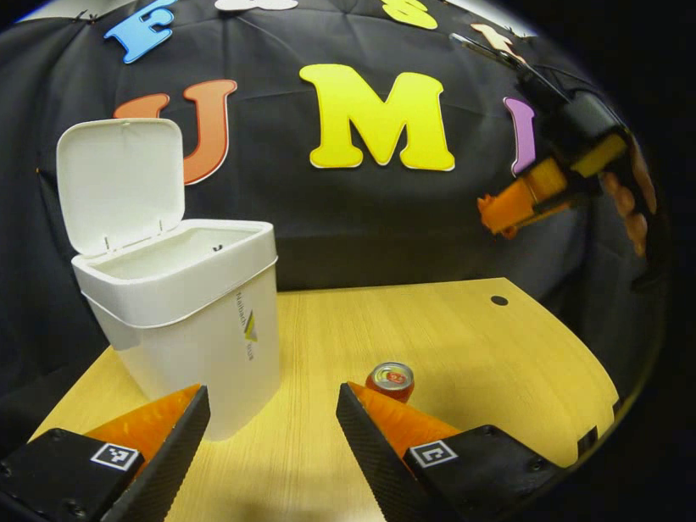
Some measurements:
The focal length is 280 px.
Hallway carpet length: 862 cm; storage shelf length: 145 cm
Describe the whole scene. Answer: A white bin and a red can stand on a light wooden table, with a gripper's two black and orange fingers in the foreground. Behind the table hangs a black cloth with colorful letters on it. At the upper right, a hand holds a black and orange device.
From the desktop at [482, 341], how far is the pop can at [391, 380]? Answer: about 34.6 centimeters
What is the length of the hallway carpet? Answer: The hallway carpet is 862 cm long.
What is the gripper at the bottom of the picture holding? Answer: It isn't holding anything; there is a gap between its two fingers.
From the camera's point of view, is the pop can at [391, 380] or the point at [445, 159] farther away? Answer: the point at [445, 159]
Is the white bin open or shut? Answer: The bin is open, with its lid raised.
